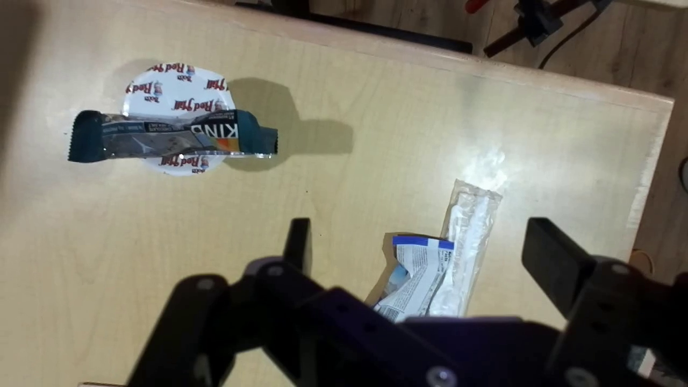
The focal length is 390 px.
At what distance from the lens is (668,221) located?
54.81 inches

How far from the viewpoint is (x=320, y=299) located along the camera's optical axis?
0.309 feet

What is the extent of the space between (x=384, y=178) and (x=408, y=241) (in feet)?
0.248

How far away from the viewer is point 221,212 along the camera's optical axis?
1.434 ft

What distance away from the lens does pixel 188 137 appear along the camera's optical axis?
32.0cm

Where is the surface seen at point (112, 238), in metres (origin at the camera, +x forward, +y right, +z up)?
(0.432, -0.256, -0.048)

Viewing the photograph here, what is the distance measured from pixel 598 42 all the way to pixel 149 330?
148.7 centimetres

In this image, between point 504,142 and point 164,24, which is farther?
point 504,142

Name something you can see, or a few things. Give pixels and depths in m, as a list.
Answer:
- wht tub lid (174, 93): 0.336 m
- teal bar wrapper (167, 139): 0.321 m

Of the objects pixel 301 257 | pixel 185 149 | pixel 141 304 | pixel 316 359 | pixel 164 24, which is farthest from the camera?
pixel 141 304

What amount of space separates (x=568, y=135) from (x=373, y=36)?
0.811 ft

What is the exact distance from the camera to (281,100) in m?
0.423

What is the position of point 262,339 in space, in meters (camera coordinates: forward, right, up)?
(0.116, -0.025, -0.043)

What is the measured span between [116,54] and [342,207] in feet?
0.931

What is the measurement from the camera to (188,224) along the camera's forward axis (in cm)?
43.6

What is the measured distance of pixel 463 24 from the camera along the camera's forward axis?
1236mm

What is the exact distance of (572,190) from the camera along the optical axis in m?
0.460

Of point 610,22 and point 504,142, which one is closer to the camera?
point 504,142
